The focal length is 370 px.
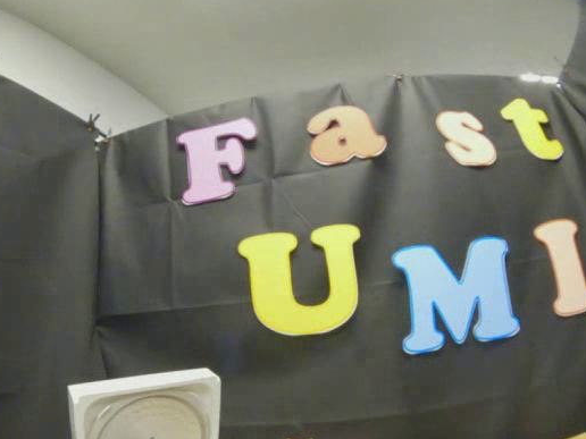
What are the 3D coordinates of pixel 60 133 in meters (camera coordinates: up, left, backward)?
(0.473, 0.935, -1.285)

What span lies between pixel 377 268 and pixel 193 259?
0.589 m

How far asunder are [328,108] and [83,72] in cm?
250.1

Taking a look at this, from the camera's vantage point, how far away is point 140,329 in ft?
3.505

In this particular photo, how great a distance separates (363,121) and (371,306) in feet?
2.364

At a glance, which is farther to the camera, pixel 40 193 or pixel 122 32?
pixel 122 32

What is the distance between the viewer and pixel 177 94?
11.243 feet

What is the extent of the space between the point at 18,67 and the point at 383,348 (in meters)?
2.823

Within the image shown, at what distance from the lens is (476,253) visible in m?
0.998

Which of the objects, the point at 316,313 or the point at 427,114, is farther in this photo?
the point at 427,114

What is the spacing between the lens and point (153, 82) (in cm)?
321.1

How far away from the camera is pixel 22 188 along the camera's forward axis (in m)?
0.965

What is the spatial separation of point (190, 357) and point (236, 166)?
2.512ft

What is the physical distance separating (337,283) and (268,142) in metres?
0.630

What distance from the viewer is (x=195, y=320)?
105.2 cm

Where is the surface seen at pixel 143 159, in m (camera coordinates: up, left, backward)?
(0.309, 0.607, -1.429)

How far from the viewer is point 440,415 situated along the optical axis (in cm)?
81.7

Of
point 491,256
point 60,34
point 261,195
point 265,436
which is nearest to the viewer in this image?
point 265,436

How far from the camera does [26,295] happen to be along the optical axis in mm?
837

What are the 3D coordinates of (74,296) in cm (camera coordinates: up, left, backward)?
(-28.2, 73.9, -104.4)

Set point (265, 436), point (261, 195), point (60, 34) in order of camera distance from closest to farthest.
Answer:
point (265, 436)
point (261, 195)
point (60, 34)

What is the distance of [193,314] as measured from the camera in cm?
106.1

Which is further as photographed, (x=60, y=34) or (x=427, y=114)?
(x=60, y=34)
